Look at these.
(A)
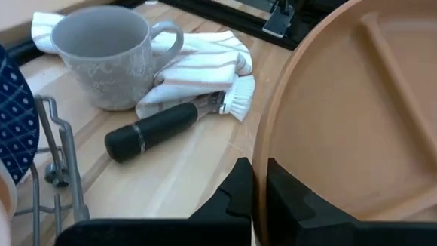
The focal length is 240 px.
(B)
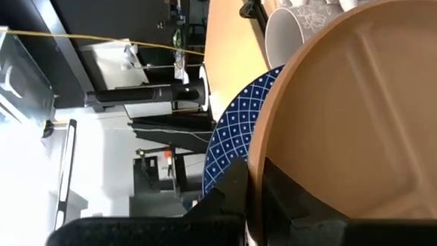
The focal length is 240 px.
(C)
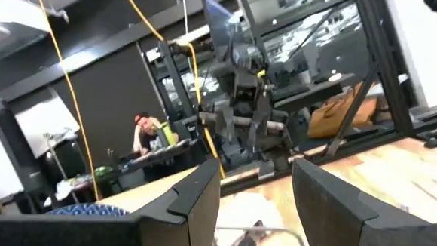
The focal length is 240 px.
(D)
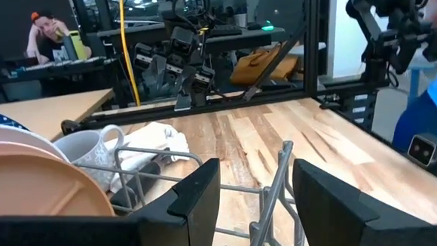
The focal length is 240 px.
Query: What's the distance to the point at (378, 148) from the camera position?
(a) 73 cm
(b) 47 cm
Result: b
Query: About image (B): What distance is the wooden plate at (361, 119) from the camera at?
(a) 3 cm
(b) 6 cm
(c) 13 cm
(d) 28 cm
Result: c
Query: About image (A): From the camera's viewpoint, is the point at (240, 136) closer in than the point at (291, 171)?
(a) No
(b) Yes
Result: a
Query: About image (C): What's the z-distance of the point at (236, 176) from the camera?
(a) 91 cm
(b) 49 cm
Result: a
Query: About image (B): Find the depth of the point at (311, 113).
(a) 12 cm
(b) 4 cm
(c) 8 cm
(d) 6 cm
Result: a
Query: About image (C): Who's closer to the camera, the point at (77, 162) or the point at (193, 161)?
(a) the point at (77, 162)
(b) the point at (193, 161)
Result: b
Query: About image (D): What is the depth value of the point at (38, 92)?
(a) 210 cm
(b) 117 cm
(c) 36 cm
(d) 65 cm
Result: a
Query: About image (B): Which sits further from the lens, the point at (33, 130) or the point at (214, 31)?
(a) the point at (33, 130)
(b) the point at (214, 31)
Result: a
